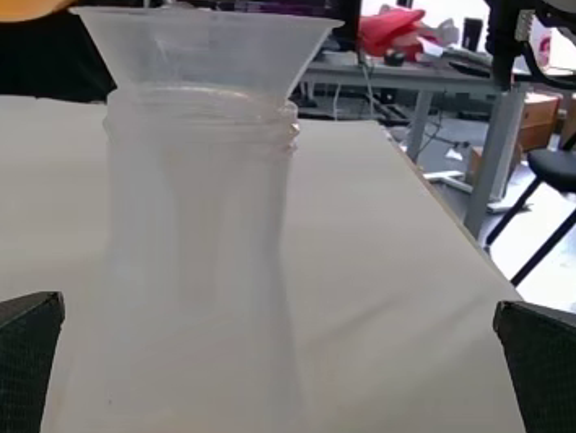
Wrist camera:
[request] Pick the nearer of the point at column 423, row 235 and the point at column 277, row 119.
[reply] point at column 277, row 119
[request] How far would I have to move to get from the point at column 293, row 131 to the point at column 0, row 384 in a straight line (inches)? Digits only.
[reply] 3.0
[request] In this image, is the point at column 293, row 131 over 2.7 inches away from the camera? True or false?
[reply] true
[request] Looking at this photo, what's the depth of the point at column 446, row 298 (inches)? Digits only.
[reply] 14.3
